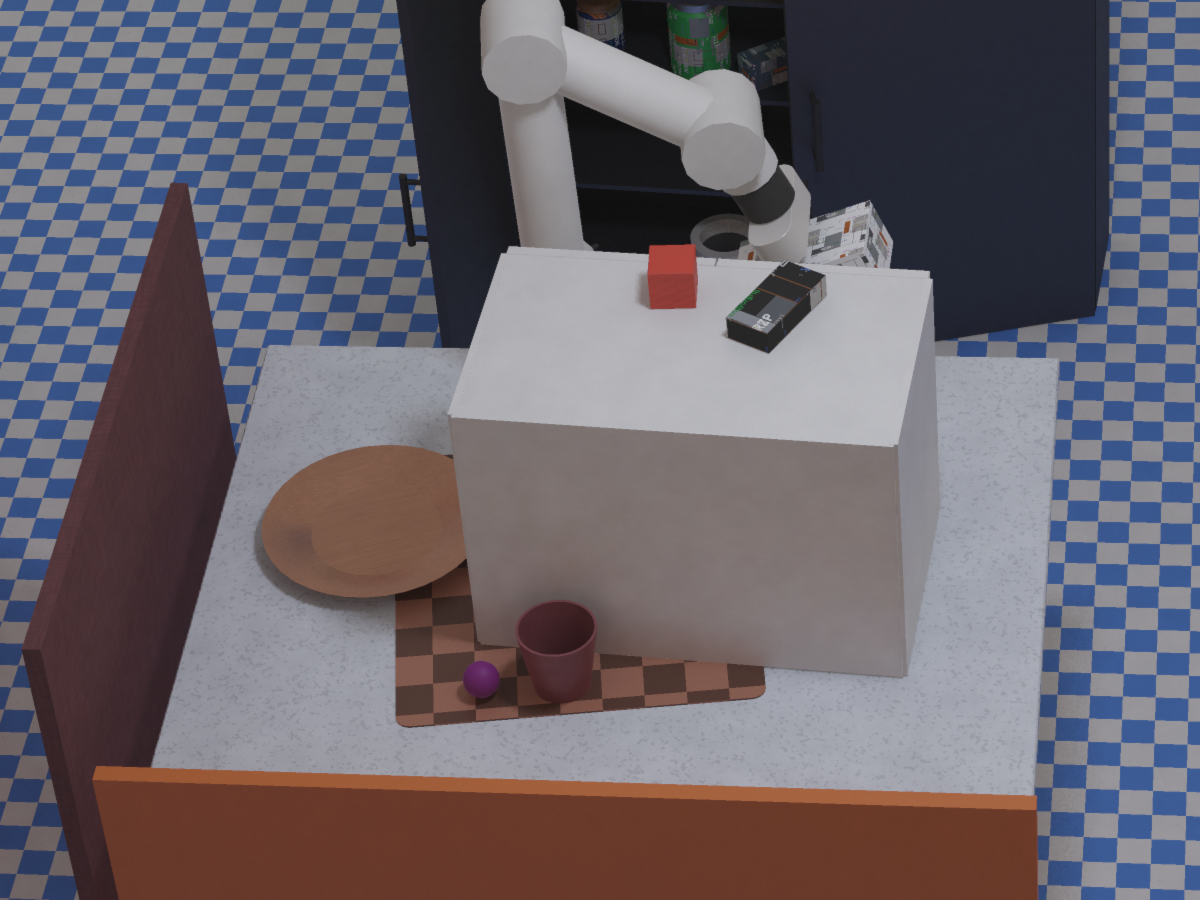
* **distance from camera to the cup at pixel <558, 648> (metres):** 4.53
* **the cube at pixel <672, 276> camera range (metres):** 4.44
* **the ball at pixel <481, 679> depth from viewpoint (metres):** 4.49
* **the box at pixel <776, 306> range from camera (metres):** 4.41
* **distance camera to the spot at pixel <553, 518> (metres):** 4.43
